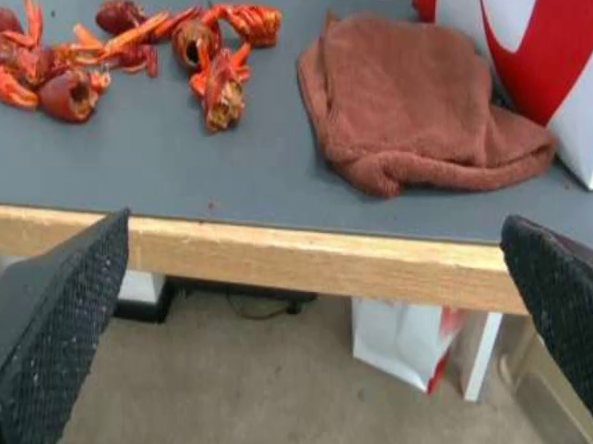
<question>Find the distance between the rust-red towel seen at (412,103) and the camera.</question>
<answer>approximately 30.5 centimeters</answer>
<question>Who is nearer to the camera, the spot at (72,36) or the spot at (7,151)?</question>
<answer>the spot at (7,151)</answer>
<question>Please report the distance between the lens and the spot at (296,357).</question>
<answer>approximately 122.6 centimeters</answer>
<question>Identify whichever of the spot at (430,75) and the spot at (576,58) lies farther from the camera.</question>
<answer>the spot at (430,75)</answer>
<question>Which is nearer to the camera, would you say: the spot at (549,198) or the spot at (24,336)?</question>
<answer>the spot at (24,336)</answer>
